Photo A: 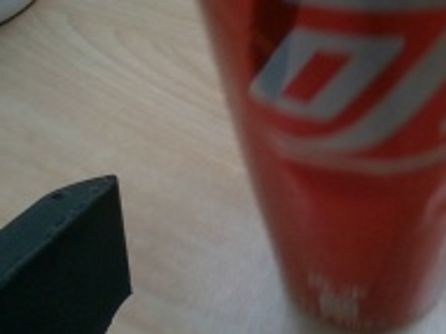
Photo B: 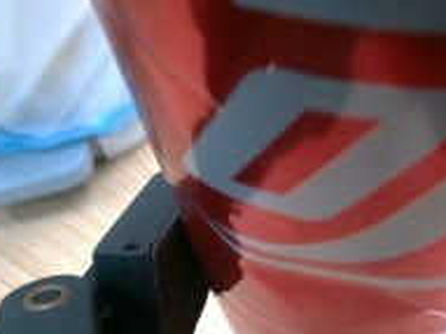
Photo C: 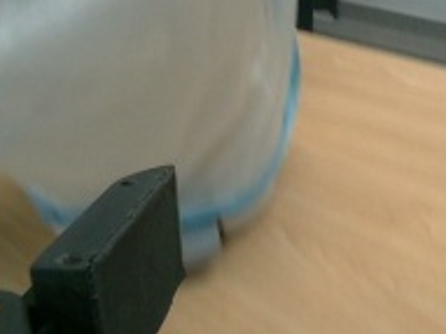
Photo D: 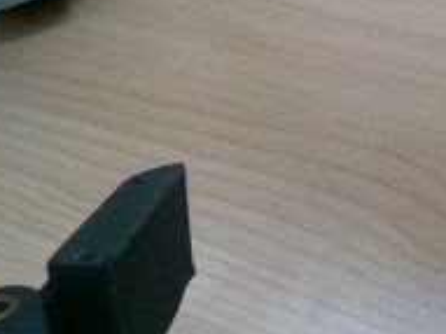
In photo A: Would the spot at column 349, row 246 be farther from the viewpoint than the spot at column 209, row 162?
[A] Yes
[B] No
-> B
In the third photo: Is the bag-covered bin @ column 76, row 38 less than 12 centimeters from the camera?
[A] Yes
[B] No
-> B
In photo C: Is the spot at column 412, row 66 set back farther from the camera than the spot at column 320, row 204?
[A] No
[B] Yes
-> B
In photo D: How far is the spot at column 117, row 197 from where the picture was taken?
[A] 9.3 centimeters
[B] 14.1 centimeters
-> A
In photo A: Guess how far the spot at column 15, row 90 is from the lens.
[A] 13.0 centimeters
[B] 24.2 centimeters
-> B
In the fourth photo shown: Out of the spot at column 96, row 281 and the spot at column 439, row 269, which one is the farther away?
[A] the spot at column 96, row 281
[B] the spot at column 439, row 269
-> B
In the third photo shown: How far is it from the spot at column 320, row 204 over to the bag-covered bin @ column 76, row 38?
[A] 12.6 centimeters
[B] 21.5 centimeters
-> B
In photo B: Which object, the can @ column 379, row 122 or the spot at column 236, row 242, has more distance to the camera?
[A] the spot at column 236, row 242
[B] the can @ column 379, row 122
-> A
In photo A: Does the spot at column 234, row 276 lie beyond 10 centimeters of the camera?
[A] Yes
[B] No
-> A
